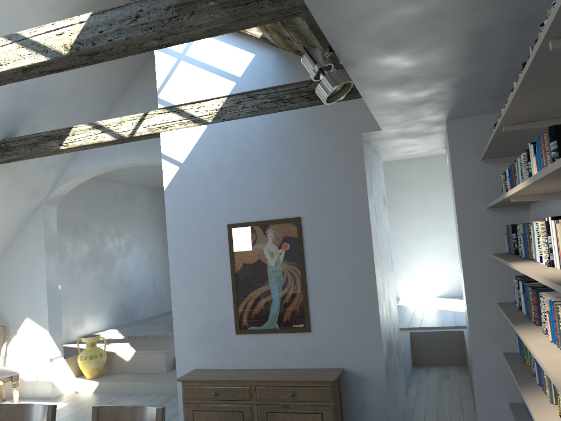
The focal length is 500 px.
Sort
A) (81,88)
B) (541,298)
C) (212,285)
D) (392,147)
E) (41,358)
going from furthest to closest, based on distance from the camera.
1. (41,358)
2. (81,88)
3. (392,147)
4. (212,285)
5. (541,298)

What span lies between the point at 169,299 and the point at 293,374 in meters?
8.12

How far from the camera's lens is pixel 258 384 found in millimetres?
4286

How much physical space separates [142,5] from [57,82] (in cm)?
342

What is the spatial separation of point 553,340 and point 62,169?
20.9 feet

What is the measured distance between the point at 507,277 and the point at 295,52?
8.75 feet

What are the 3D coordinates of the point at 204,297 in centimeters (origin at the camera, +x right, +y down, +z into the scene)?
(-74, 85, 484)

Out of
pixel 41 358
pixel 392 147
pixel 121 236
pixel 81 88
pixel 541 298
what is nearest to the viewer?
pixel 541 298

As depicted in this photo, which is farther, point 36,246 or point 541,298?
point 36,246

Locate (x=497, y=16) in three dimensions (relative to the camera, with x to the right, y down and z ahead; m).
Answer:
(0.97, -0.87, 2.22)

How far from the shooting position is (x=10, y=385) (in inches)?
281

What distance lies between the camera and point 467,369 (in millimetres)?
6616

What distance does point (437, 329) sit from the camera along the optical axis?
706 cm

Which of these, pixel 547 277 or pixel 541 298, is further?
pixel 541 298

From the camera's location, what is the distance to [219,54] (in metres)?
4.91

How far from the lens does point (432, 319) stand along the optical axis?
7.67 metres

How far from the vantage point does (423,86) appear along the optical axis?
3.17 m

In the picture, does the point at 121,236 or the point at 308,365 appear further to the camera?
the point at 121,236

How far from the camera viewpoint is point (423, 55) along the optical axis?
2.63m

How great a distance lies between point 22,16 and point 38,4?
192mm

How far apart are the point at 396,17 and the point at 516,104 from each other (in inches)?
27.5

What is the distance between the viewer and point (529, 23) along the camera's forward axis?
7.63 ft

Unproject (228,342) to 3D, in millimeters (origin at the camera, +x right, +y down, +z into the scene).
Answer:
(-500, 1255, 4746)
